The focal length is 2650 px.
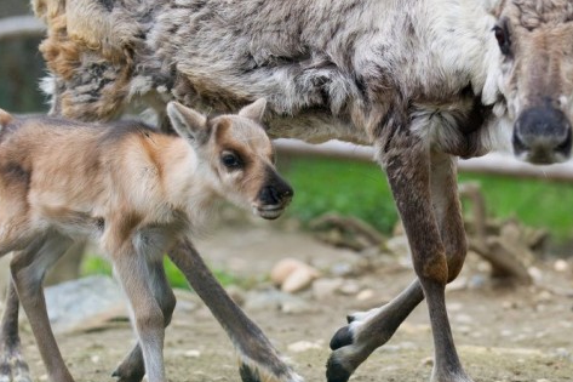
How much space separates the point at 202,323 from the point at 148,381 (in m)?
6.42

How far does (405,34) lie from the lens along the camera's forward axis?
12.3 meters

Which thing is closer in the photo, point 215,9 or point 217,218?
point 217,218

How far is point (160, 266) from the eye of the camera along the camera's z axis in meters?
11.8

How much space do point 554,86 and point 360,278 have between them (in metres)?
9.47

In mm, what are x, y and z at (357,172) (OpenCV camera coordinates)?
(763, -194, 28317)

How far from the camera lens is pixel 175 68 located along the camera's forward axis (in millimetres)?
13900

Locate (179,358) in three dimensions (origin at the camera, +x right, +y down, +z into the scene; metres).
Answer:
(-0.58, 0.92, 14.52)

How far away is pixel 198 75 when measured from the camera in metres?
13.7

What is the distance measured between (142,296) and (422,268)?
1592mm

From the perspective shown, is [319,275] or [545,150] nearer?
[545,150]

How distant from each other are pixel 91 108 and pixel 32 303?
6.90ft

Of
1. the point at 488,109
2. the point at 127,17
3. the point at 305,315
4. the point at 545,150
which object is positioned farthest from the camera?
the point at 305,315

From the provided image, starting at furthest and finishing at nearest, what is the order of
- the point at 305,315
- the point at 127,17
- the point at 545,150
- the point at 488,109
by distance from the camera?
1. the point at 305,315
2. the point at 127,17
3. the point at 488,109
4. the point at 545,150

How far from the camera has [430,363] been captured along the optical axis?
46.4 feet

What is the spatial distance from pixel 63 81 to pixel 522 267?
5.09 m

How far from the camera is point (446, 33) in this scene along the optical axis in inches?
468

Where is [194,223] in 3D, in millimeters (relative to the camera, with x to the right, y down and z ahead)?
(-384, 136, 11053)

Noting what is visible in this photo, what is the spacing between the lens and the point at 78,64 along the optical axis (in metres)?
14.1

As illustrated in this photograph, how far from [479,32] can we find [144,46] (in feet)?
9.36

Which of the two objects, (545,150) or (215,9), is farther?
(215,9)

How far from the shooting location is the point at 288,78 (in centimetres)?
1305

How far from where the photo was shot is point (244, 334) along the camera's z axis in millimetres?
13135
